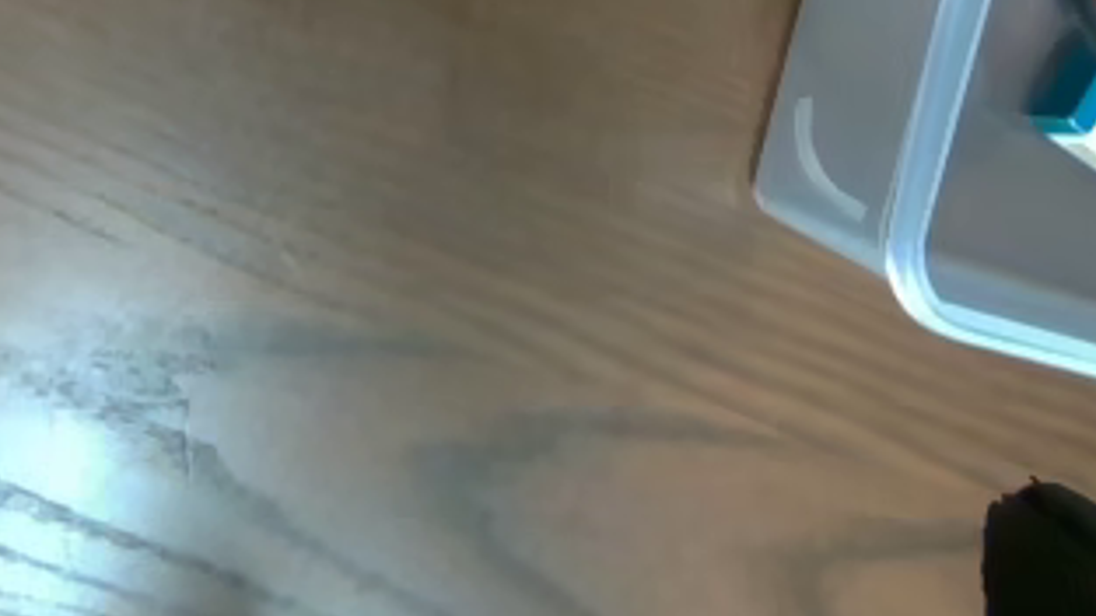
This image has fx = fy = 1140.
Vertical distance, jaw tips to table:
21.2 cm
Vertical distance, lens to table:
30.3 cm
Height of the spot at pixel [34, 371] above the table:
0.0 cm
